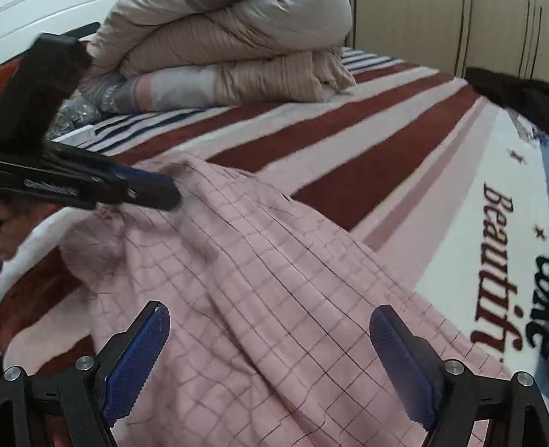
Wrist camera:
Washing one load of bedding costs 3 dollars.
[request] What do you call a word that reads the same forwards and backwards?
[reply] A palindrome
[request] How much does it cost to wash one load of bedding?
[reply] Washing one load of bedding costs 3 dollars.
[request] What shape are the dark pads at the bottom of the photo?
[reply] Long rounded ovals
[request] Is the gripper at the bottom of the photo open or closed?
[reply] The gripper is open.
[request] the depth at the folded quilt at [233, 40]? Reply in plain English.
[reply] Along the camera's viewing axis, the folded quilt at [233, 40] is 0.46 m out.
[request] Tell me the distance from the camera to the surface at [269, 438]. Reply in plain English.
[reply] The distance between the lens and the surface at [269, 438] is 0.12 m.
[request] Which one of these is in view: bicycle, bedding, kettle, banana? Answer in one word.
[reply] Bedding
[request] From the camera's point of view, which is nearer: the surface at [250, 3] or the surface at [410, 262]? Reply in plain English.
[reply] From the camera's viewpoint, the closer of the surface at [250, 3] and the surface at [410, 262] is the surface at [410, 262].
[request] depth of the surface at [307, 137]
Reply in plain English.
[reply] The surface at [307, 137] lies at roughly 0.40 m from the camera.
